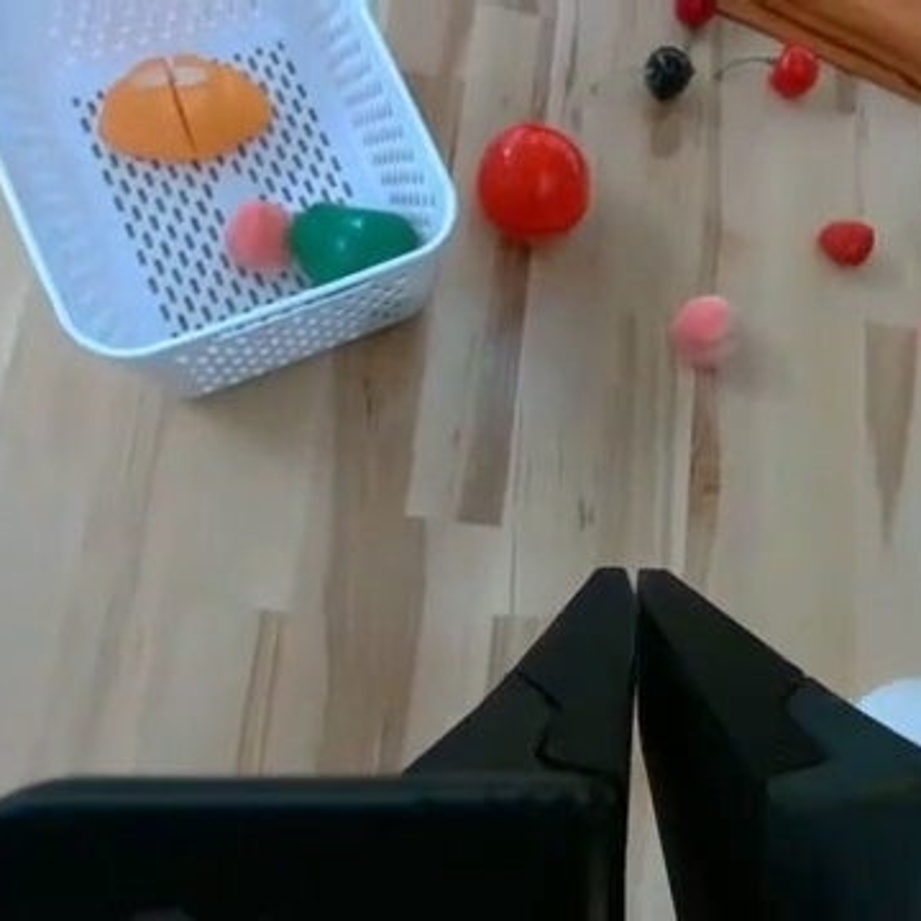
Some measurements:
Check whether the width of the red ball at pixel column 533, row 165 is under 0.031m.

No

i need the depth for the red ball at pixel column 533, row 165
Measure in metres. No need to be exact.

Maybe 0.38m.

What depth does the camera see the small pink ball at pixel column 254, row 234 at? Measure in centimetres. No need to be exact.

Somewhere near 36cm.

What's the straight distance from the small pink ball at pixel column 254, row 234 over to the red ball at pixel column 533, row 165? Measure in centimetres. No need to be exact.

Roughly 13cm in a straight line.

